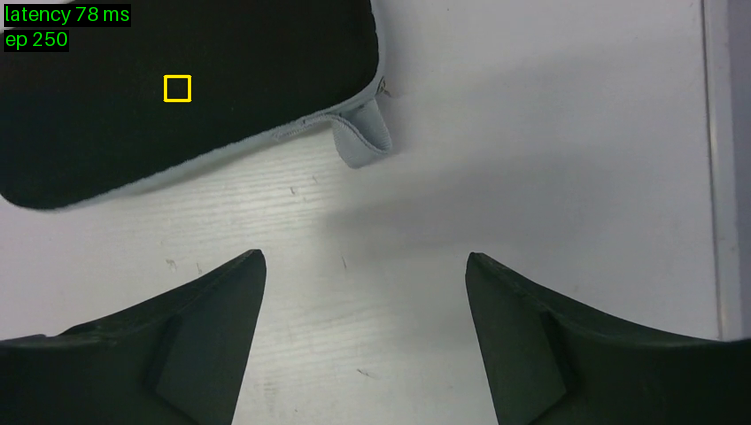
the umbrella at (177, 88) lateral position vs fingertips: left by 7.2 cm
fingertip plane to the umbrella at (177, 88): 4.9 cm
